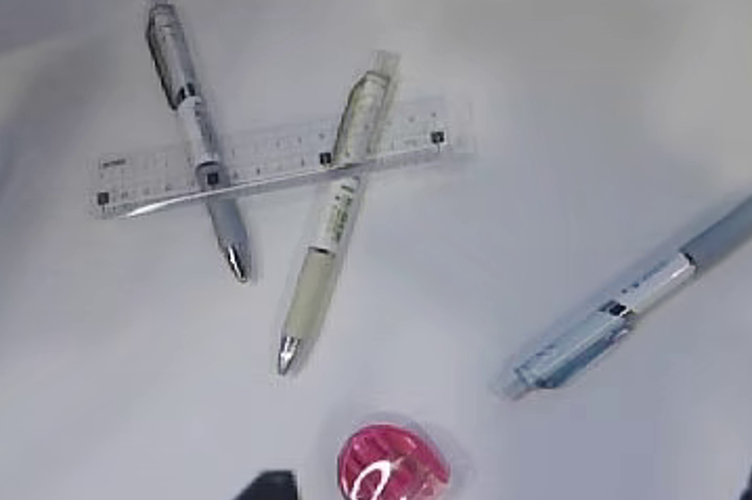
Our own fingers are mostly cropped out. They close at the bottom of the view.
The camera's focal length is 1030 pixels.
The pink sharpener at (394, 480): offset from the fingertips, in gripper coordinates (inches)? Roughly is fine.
Left by 2 inches; down by 6 inches; forward by 9 inches
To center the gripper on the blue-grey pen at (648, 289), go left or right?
Right
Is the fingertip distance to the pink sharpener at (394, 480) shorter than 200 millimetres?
Nope
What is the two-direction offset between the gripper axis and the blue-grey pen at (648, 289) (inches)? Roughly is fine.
Right by 2 inches; down by 4 inches
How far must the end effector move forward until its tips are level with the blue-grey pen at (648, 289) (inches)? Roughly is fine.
Around 11 inches
